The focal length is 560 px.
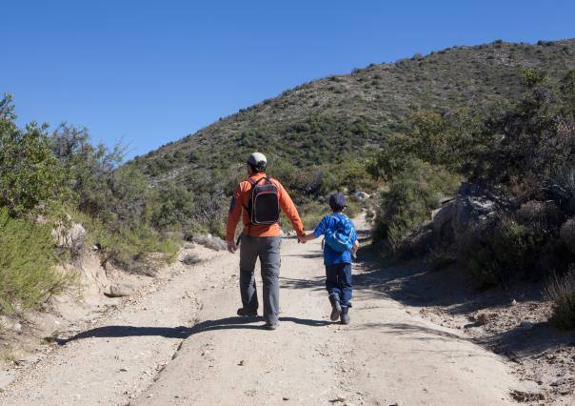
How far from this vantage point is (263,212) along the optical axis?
256 inches

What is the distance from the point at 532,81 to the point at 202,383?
11126 mm

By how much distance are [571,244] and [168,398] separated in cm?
590

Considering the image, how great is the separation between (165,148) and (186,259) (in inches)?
1743

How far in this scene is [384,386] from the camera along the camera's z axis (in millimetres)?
4773

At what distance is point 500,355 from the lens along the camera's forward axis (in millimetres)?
6086

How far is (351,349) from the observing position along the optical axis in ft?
19.4

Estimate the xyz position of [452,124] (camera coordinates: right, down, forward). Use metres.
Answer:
(7.58, -3.60, 25.77)

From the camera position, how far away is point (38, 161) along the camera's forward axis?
28.3 ft

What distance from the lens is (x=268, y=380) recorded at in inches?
192

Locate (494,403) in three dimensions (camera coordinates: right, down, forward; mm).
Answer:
(1618, 1566, 4387)

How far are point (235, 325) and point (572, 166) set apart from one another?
6.07m

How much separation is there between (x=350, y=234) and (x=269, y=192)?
4.13 ft

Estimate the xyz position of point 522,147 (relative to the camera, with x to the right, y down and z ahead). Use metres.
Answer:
(4.31, -1.02, 10.32)

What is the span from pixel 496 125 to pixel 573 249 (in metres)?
4.26

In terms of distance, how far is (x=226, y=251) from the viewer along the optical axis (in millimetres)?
16969

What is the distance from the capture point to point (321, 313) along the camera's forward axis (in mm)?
7719

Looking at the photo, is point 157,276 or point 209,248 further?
point 209,248

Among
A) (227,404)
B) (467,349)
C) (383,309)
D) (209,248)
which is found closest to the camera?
(227,404)

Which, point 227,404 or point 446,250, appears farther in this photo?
point 446,250

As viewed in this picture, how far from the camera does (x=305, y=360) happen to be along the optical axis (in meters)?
5.46

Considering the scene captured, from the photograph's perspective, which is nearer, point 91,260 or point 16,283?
point 16,283

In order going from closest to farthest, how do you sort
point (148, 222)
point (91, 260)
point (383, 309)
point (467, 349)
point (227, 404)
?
point (227, 404), point (467, 349), point (383, 309), point (91, 260), point (148, 222)
